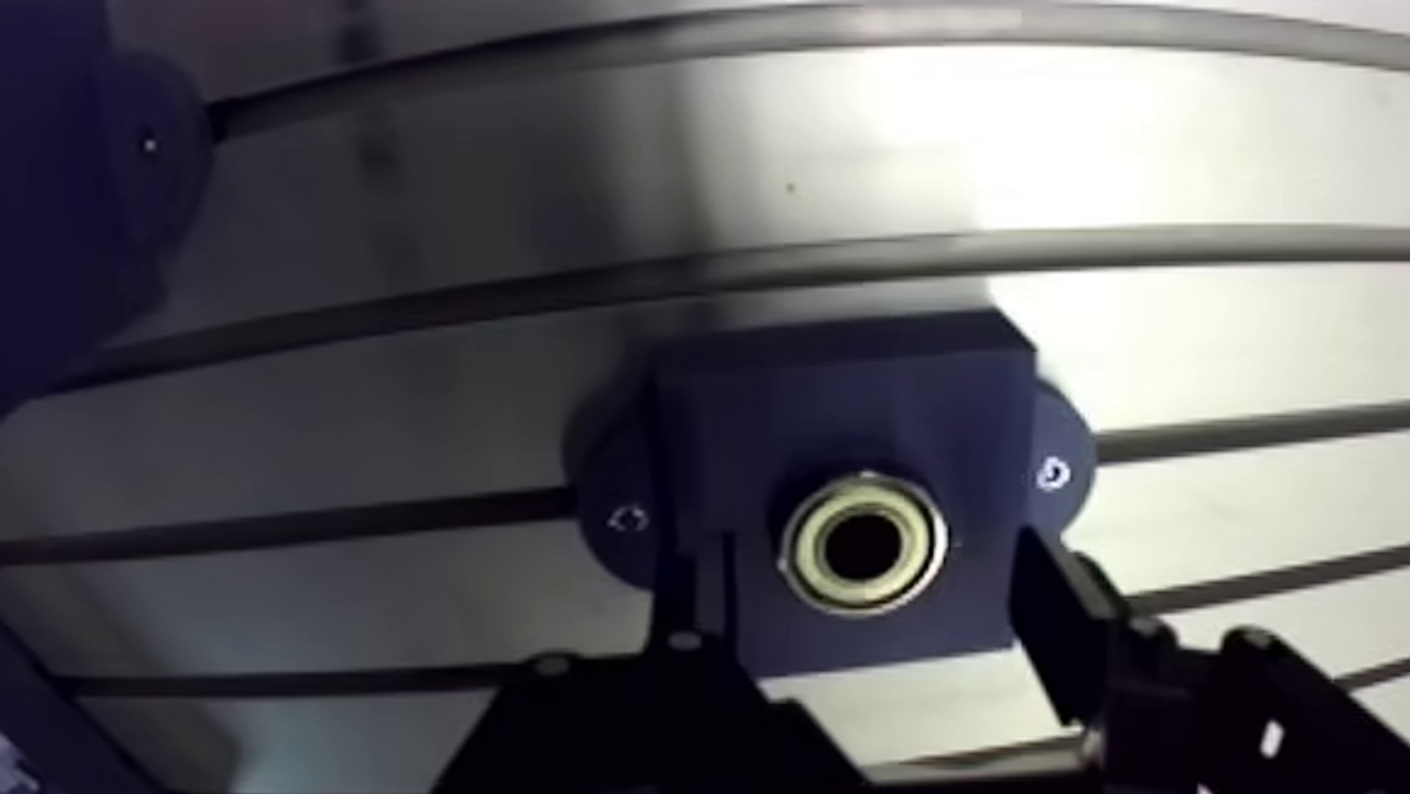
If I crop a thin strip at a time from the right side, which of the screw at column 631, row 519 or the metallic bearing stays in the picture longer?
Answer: the screw
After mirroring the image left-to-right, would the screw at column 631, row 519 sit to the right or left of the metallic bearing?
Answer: right
